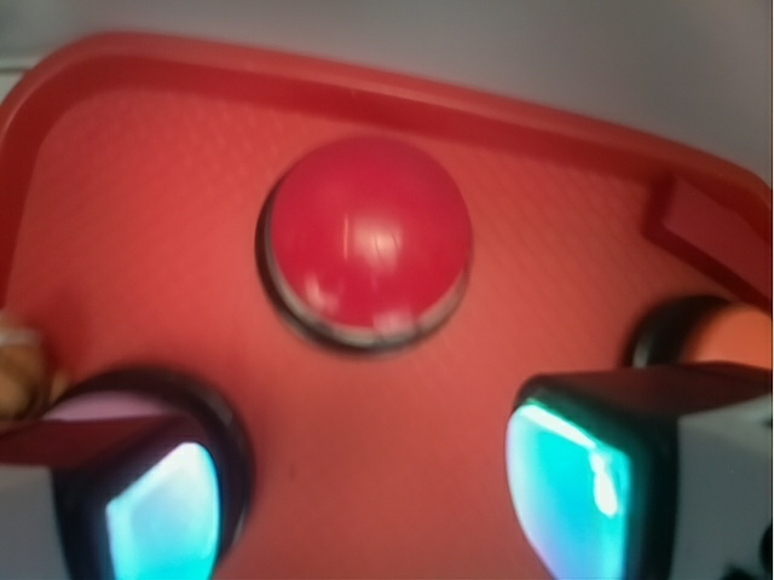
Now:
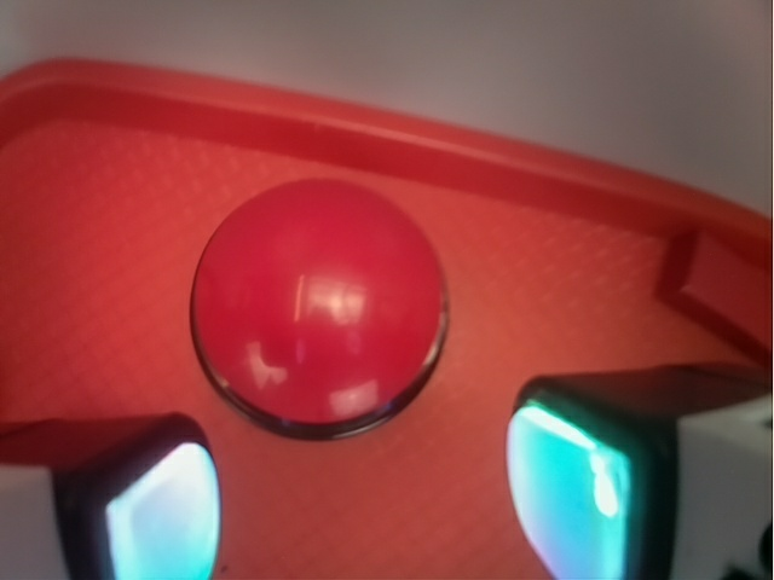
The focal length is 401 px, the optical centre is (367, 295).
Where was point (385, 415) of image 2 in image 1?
[423, 330]
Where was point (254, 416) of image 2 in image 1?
[315, 336]
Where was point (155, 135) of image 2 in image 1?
[206, 101]
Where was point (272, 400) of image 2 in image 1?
[338, 315]
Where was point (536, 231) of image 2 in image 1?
[540, 180]
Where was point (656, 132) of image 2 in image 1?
[642, 92]
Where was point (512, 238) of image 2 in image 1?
[520, 186]
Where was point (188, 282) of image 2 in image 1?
[246, 229]
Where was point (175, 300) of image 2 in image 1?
[237, 245]
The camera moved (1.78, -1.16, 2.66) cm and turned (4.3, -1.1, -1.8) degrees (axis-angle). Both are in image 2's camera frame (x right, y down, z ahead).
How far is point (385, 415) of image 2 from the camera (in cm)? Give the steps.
In image 1: (423, 330)
Lens distortion: small
Corrected for the turn = (423, 330) rotated by (-4.3, 1.1, 1.8) degrees = (430, 363)
Parallax in y = 363 - 415 = -52 px
Pixels from centre = 363 - 295 = 68 px
Depth = (focal length · move down - pixels from centre · move ahead) / parallax = (401 · (-1.16) - 68 · 2.66) / (-52) = (-465.16 - 180.88) / (-52) = -646.04 / (-52) = 12.4 cm
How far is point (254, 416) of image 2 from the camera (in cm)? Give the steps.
In image 1: (315, 336)
Lens distortion: small
Corrected for the turn = (315, 336) rotated by (-4.3, 1.1, 1.8) degrees = (321, 365)
Parallax in x = 321 - 254 = 67 px
Pixels from centre = 321 - 367 = -46 px
Depth = (focal length · move right - pixels from centre · move ahead) / parallax = (401 · 1.78 - (-46) · 2.66) / 67 = (713.78 - (-122.36)) / 67 = 836.14 / 67 = 12.5 cm
